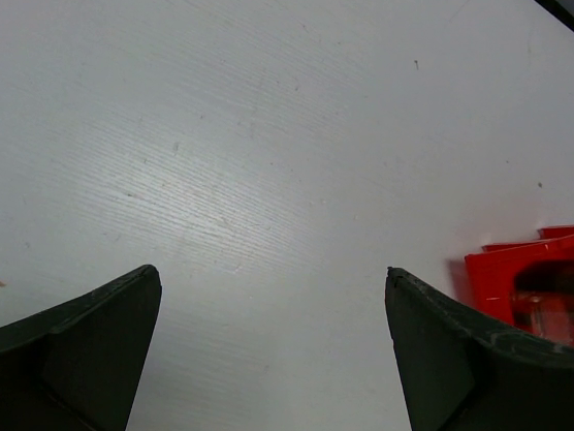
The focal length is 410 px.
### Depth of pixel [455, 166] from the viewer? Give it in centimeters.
42.1 cm

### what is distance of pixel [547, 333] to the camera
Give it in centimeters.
35.3 cm

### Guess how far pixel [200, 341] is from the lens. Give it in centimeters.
30.7 cm

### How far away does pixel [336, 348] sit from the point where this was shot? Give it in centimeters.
34.7 cm

